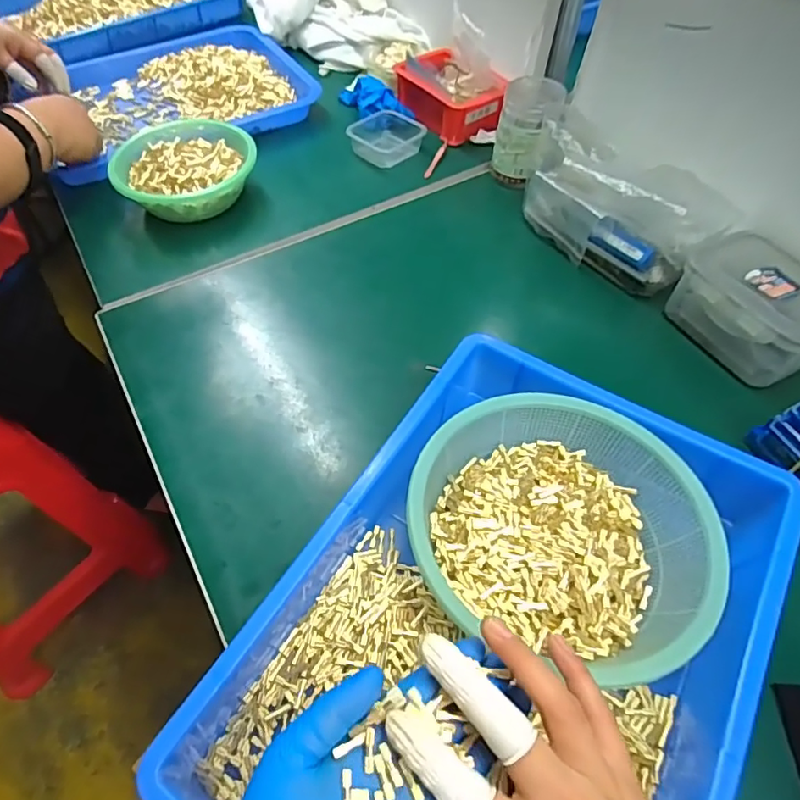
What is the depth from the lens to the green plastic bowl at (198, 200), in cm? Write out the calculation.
Edge pixels: (107, 167), (253, 167)
Real size across the line of sight ≈ 17.3 cm
Size in the image = 253 - 107 = 146 px
Focal length ≈ 540 px
Distance from the camera = focal length × real size / size in the image = 540 × 17.3 / 146 = 64.0 cm
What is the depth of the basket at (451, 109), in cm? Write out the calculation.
Edge pixels: (395, 83), (508, 83)
Real size across the line of sight ≈ 14.8 cm
Size in the image = 508 - 395 = 113 px
Distance from the camera = focal length × real size / size in the image = 540 × 14.8 / 113 = 70.7 cm
